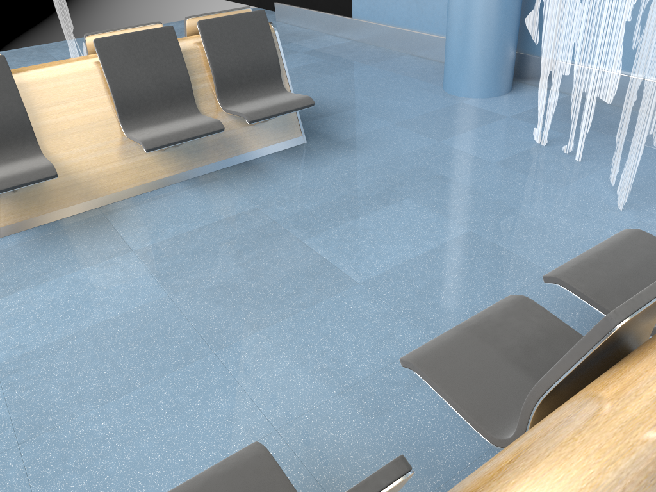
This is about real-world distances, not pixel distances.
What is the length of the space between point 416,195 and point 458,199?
0.24 metres

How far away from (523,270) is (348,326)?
901mm

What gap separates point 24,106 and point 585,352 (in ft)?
10.5

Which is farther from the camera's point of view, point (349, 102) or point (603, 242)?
point (349, 102)

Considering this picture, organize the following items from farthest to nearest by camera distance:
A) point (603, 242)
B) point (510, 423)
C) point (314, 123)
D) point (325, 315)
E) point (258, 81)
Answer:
point (314, 123)
point (258, 81)
point (325, 315)
point (603, 242)
point (510, 423)

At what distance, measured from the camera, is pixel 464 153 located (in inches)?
150

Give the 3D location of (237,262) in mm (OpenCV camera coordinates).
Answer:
(-450, 82, 2840)

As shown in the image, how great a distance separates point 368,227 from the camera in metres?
3.06

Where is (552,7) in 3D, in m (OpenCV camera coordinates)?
(1.37, -1.46, 3.47)

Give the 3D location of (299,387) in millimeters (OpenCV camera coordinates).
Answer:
(-105, 525, 2101)

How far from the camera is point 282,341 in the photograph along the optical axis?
2.32 m

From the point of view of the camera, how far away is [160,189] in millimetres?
3606

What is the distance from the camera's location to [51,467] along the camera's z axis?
6.11 ft

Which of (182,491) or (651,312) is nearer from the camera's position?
(651,312)

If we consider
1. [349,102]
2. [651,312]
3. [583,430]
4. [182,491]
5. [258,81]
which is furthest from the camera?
[349,102]

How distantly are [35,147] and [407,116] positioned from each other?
265 cm

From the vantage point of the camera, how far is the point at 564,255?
8.98 feet

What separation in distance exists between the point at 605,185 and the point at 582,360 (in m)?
2.57

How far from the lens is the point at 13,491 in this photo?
179 centimetres

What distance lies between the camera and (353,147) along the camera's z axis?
401 centimetres

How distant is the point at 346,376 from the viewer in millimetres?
2136

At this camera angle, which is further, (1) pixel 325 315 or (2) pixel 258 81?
(2) pixel 258 81

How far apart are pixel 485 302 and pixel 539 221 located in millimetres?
796
